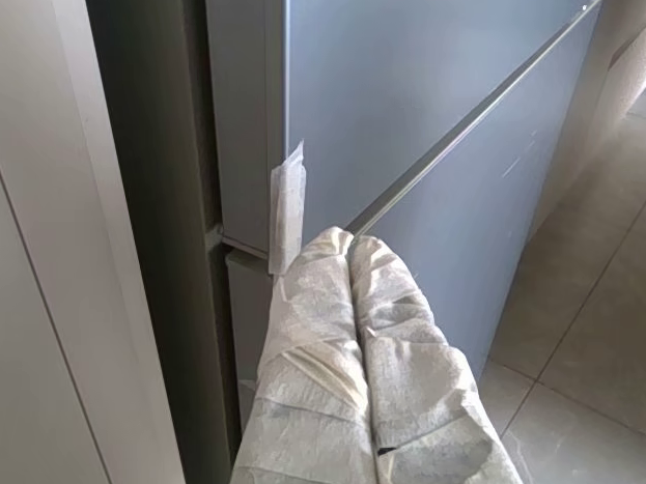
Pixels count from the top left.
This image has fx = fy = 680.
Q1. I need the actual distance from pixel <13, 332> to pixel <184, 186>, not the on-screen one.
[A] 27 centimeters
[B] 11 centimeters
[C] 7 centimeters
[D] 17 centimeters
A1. B

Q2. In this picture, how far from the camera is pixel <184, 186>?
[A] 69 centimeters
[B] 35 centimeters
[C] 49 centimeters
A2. B

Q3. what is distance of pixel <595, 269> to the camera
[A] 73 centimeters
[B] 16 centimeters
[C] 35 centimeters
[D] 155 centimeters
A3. D

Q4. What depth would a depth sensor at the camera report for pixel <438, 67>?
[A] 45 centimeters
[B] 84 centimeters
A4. A

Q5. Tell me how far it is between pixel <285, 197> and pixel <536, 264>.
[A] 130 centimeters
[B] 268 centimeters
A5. A

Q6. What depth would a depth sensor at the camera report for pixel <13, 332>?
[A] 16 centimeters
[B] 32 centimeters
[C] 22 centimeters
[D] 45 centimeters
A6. B

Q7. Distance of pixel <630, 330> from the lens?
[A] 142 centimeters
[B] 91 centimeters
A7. A

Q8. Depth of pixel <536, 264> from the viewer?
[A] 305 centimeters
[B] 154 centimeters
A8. B

